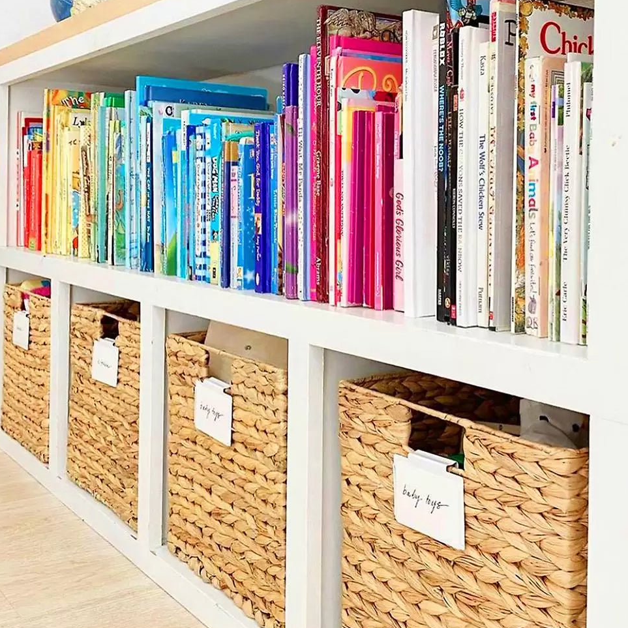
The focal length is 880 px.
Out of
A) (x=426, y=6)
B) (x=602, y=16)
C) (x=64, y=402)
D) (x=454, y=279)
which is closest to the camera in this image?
(x=602, y=16)

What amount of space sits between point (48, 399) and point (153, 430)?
1.67 ft

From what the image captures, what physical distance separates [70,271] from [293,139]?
69cm

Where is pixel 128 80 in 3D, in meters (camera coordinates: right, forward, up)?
(-0.40, 1.91, 0.51)

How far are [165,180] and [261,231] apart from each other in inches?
10.6

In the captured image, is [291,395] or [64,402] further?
[64,402]

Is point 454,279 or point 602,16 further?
point 454,279

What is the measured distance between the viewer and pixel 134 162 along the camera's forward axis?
1.50m

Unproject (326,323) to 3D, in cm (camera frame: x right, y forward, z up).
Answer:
(1, 96, -1)

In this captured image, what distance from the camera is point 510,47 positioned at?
2.65 feet

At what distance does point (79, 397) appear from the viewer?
1.64m

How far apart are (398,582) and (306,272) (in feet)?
1.25

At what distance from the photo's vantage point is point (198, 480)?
1236 mm

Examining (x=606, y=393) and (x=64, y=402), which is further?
(x=64, y=402)

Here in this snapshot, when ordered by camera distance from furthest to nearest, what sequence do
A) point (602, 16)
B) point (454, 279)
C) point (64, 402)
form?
point (64, 402) → point (454, 279) → point (602, 16)

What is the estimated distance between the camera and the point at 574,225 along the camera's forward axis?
74cm

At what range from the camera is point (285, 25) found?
4.17 feet

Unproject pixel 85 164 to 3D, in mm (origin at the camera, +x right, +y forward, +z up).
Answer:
(-441, 1708, 289)

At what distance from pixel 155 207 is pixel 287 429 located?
0.55m

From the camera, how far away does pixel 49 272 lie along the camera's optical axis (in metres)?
1.71

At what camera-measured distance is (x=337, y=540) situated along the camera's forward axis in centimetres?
102

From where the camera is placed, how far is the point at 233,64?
1.68m

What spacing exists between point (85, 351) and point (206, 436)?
47 centimetres
